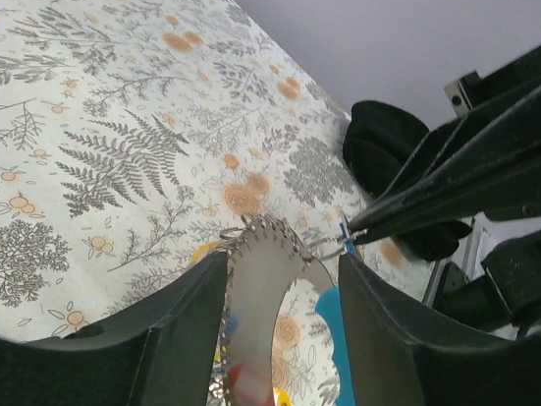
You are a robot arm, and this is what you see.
### Compute the depth of point (x=76, y=86) in camera coordinates. [m]
0.377 m

### Out of point (x=513, y=140) and point (x=442, y=71), which one is the farther away?
point (x=442, y=71)

### From where this photo was taken, how far away is point (x=479, y=286)? [m]
0.434 m

### Is point (x=539, y=193) at less than 0.3 m from the camera?
yep

